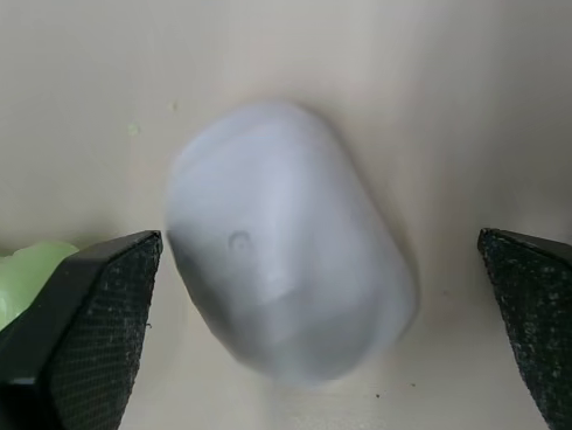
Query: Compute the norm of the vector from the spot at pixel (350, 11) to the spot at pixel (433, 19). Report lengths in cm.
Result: 2.0cm.
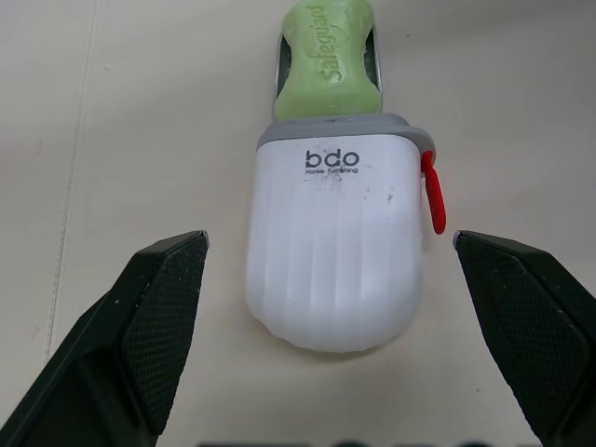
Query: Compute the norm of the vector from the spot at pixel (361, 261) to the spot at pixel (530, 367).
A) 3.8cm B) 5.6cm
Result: B) 5.6cm
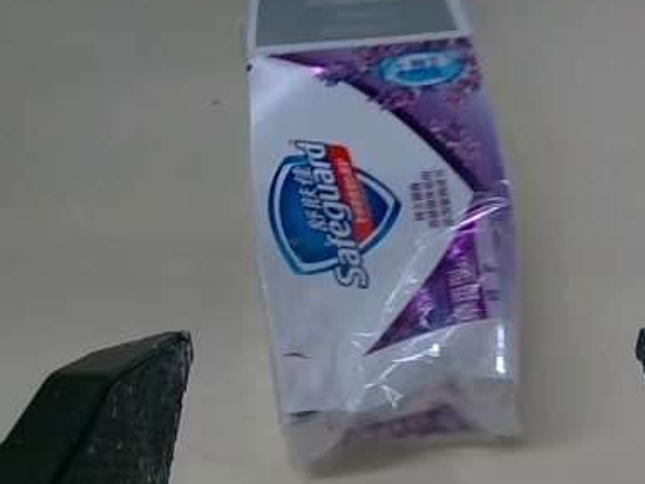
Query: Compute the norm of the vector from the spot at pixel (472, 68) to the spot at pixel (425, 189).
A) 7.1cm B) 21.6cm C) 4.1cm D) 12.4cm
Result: C) 4.1cm
